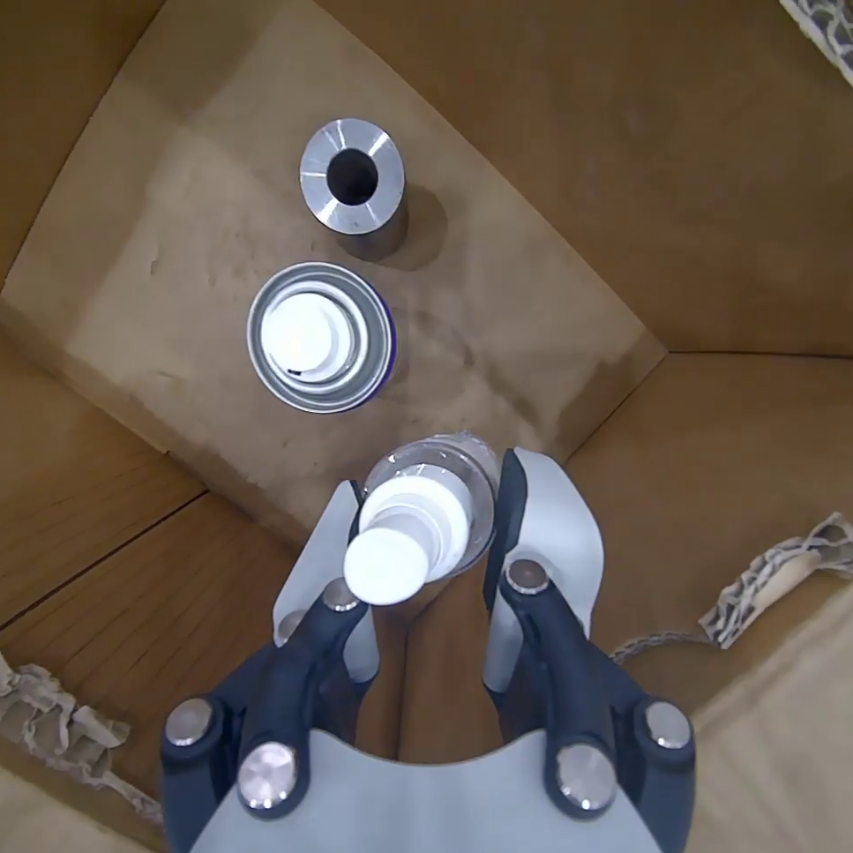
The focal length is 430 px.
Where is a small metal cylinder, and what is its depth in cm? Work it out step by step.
Position in the image: (351, 169)
Endpoints: (302, 194), (404, 185)
Apparent span = √((404 − 302)² + (194 − 185)²) = 102 px
Physical span ≈ 3.8 cm
Depth = focal length × physical span ÷ apparent span = 430 × 3.8 ÷ 102 = 16.0 cm
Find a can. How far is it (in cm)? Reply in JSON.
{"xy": [320, 328], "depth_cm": 12.7}
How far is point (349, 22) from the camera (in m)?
0.172
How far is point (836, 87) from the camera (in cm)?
6.5
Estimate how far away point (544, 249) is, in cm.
20.8
